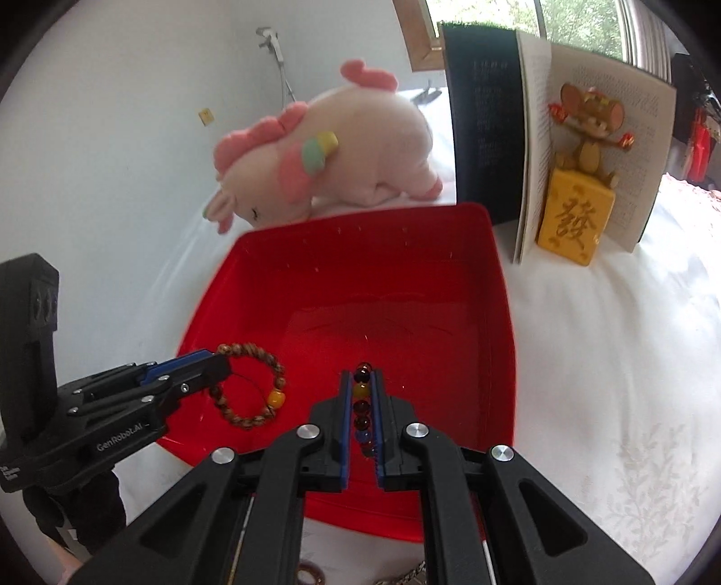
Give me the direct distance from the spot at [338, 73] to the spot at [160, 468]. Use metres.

About 1.756 meters

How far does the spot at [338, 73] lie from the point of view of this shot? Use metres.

About 1.135 meters

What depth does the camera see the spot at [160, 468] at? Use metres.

About 0.206 meters

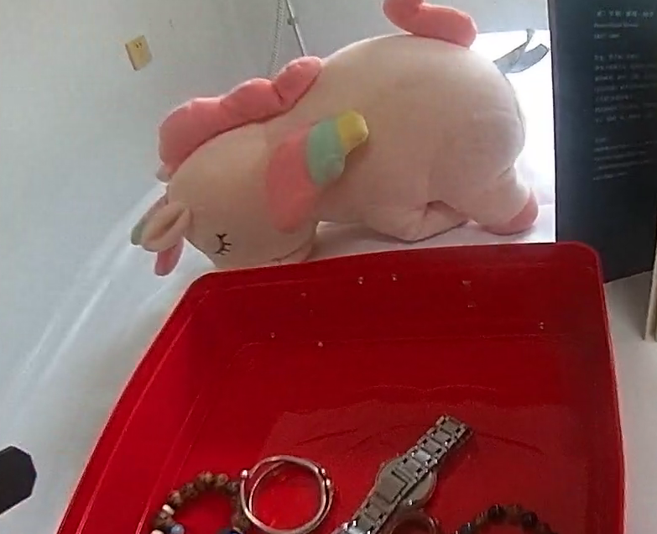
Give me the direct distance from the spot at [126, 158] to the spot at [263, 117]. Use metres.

About 1.169 meters

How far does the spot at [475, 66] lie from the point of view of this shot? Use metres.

About 0.333 meters

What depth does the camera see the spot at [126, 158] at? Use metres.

About 1.381 meters

